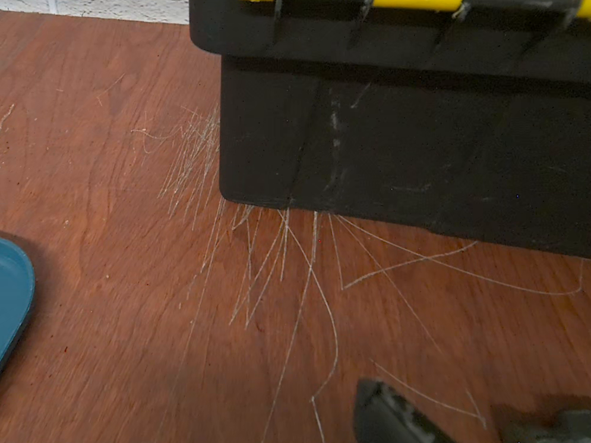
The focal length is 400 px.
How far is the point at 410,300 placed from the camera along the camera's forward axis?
8.51 inches

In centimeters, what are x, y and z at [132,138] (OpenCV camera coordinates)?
(-11.4, -5.5, 26.1)

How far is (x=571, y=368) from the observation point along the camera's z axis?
21.1 centimetres

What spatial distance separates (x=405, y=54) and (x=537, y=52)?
0.039 metres

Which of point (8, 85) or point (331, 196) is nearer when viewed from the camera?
point (331, 196)

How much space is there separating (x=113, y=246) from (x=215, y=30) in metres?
0.122

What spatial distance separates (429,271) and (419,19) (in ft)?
0.396

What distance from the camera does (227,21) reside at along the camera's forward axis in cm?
14.1

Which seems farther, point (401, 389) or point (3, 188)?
point (3, 188)

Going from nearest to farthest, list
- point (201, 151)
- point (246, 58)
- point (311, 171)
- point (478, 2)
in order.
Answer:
point (478, 2) → point (246, 58) → point (311, 171) → point (201, 151)

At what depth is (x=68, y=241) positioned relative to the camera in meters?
0.199

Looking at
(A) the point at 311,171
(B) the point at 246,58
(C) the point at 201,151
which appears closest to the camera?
(B) the point at 246,58

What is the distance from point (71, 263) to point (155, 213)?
5.4 cm

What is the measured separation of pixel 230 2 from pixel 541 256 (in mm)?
199

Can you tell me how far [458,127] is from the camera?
0.625 ft

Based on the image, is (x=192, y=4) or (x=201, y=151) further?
(x=201, y=151)

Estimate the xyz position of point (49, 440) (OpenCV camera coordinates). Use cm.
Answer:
(-9.6, 8.2, 14.4)

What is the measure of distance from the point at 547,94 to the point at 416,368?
0.362 ft

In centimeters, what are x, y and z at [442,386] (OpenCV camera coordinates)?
(5.4, 6.1, 19.3)

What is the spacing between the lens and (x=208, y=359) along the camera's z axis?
0.178m

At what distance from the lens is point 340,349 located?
0.193m

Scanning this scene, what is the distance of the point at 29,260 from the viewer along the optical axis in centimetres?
17.2

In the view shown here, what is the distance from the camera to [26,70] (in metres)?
0.295
